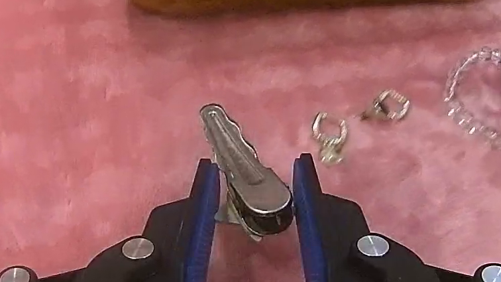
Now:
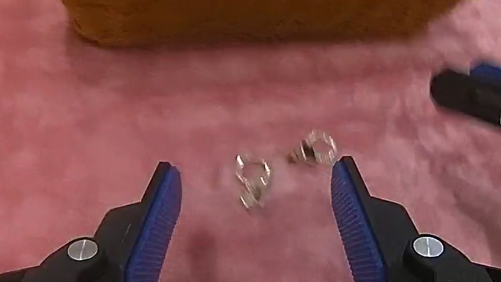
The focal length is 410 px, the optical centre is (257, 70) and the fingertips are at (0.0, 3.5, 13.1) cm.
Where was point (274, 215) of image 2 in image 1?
[352, 170]
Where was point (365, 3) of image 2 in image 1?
out of view
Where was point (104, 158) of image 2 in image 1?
[177, 123]
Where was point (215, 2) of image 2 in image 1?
out of view
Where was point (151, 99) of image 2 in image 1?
[221, 64]
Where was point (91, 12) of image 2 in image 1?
out of view
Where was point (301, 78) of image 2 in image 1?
[366, 40]
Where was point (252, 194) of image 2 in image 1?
[331, 150]
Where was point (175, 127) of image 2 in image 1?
[248, 89]
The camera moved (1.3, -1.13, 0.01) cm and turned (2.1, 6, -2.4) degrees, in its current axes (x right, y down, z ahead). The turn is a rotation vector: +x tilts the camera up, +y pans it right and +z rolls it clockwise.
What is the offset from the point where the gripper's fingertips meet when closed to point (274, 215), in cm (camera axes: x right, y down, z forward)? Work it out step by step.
Same point in image 1: (352, 170)
Lens distortion: too large to triangulate
Depth ≈ 15.8 cm
Right of the camera ≈ 0.7 cm
Down from the camera ≈ 5.8 cm
From the fingertips = (right, down, depth) - fingertips = (0.7, 5.8, 15.8) - (0.0, 3.5, 13.1) = (0.7, 2.3, 2.7) cm
Between the fingers? no
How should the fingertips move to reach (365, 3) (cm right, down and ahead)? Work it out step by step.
Same point in image 1: out of view, so can't triangulate
Depth ≈ 23.0 cm
Right of the camera ≈ 6.2 cm
Down from the camera ≈ -3.9 cm
From the fingertips = (right, down, depth) - fingertips = (6.2, -3.9, 23.0) - (0.0, 3.5, 13.1) = (6.2, -7.4, 9.9) cm
Between the fingers? no
